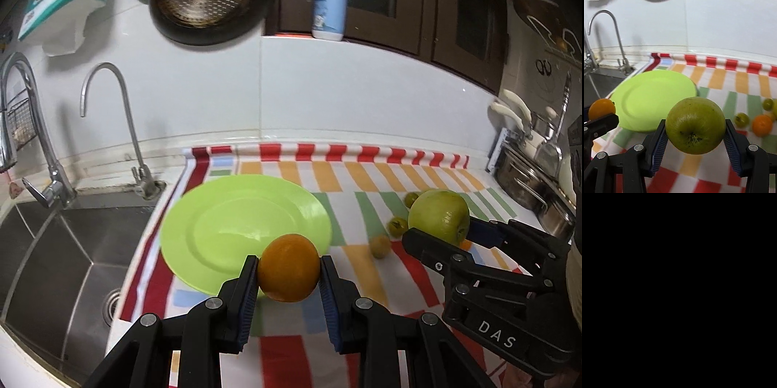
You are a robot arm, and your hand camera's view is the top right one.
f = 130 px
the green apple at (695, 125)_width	4.7 cm
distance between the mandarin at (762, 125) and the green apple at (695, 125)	17.3 cm
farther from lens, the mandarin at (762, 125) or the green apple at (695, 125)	the mandarin
